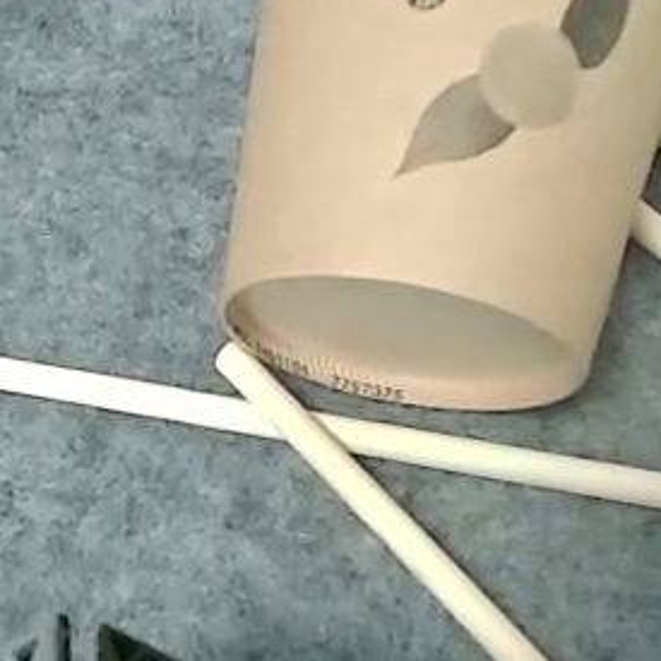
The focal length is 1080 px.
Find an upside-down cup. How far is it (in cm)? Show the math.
Pixel: (474, 135)
Endpoints: (250, 103), (650, 160)
Size in pixels = √((650 − 250)² + (160 − 103)²) = 404 px
True size ≈ 5.2 cm
Distance from the camera = focal length × true size / size in pixels = 1080 × 5.2 / 404 = 13.9 cm
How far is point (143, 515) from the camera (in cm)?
17.0
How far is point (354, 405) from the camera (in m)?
0.173
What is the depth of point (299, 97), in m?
0.135
